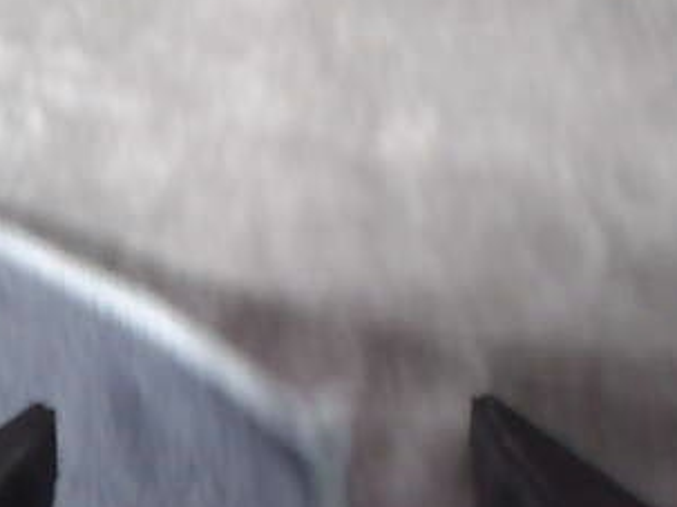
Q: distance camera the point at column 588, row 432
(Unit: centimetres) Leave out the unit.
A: 12.2
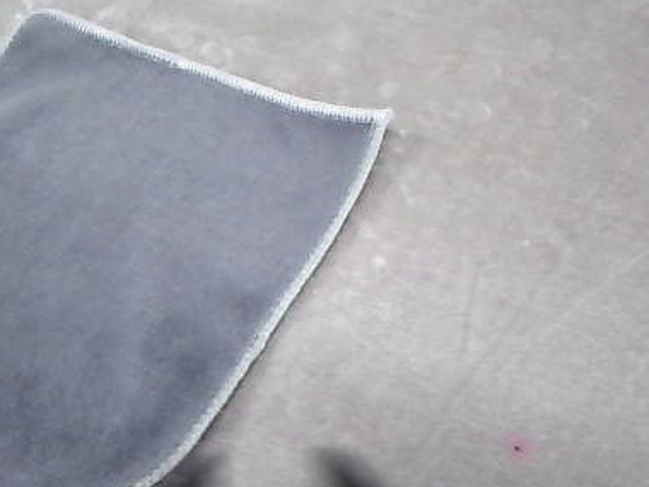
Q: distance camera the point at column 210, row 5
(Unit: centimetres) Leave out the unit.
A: 46.0
